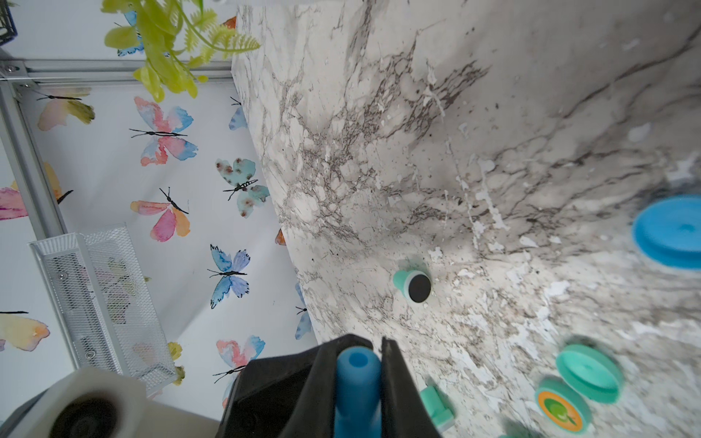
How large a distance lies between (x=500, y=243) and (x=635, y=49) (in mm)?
100

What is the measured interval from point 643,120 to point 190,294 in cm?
70.8

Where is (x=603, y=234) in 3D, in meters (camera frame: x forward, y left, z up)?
(0.115, -0.118, -0.008)

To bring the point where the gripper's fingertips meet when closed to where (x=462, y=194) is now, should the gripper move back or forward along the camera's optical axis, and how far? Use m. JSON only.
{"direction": "forward", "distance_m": 0.075}

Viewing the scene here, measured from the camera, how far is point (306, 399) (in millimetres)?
67

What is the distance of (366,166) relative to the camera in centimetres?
25.2

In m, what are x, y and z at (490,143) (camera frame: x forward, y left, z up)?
(0.146, -0.082, 0.041)

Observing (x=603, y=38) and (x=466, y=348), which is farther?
(x=466, y=348)

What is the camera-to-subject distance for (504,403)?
0.624 ft

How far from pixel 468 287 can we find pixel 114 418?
0.670 ft

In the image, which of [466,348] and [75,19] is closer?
[466,348]

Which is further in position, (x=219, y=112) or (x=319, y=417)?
(x=219, y=112)

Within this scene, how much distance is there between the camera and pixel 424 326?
247mm

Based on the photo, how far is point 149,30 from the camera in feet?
0.51

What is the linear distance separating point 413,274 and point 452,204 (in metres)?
0.07

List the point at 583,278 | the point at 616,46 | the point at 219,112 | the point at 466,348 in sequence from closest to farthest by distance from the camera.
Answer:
the point at 616,46 → the point at 583,278 → the point at 466,348 → the point at 219,112

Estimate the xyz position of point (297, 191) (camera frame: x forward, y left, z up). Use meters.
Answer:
(0.439, 0.099, 0.043)

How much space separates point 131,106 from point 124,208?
21.1 cm

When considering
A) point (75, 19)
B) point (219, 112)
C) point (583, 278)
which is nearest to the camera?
point (583, 278)

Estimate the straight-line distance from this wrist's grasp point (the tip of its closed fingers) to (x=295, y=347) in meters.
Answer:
0.66

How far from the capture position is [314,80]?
28.8 cm

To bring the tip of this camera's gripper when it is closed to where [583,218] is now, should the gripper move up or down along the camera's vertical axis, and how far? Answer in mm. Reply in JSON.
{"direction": "up", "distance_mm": 50}

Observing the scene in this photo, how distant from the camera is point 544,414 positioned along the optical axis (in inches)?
6.21

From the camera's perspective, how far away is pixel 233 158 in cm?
63.4

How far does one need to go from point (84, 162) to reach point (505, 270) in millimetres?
740

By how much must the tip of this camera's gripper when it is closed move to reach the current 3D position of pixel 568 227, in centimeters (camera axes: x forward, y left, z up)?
(3.1, -11.0, 4.6)

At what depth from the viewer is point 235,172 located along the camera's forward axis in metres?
0.63
